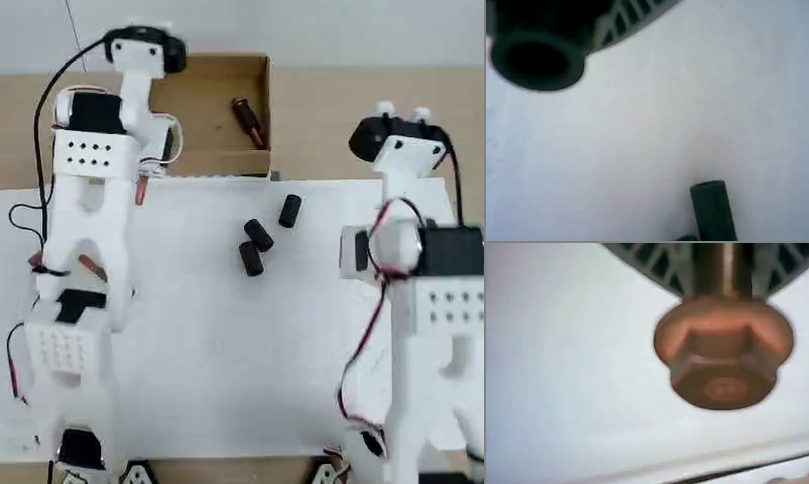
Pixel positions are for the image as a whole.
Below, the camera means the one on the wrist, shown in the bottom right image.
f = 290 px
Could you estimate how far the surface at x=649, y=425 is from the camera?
The camera is 24.4cm from the surface at x=649, y=425.
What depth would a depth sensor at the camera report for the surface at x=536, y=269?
Its depth is about 22.4cm.
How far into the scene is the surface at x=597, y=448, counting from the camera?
Close to 24.5cm.
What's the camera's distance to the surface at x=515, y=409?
The surface at x=515, y=409 sits about 23.6cm away.
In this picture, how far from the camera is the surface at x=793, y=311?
About 23.7cm from the camera.
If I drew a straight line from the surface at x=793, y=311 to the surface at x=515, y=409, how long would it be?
I'd say 23.6cm.
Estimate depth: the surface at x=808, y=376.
Roughly 24.4cm from the viewpoint.
